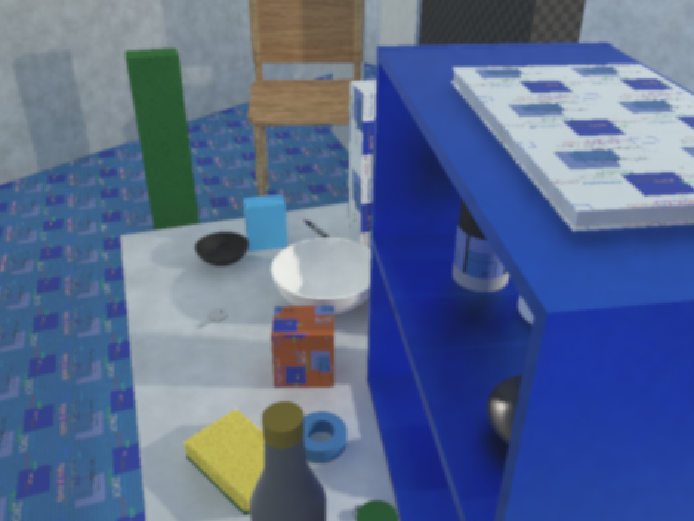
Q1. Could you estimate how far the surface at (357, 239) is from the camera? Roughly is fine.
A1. Approximately 108 cm.

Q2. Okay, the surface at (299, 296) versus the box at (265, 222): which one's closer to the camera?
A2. The surface at (299, 296) is closer to the camera.

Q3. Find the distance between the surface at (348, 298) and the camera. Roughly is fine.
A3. Approximately 90 cm.

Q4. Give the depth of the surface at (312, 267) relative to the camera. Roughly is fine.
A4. The depth is 102 cm.

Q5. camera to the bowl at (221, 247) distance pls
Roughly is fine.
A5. Roughly 109 cm.

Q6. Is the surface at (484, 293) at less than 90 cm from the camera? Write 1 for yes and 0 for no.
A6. 1

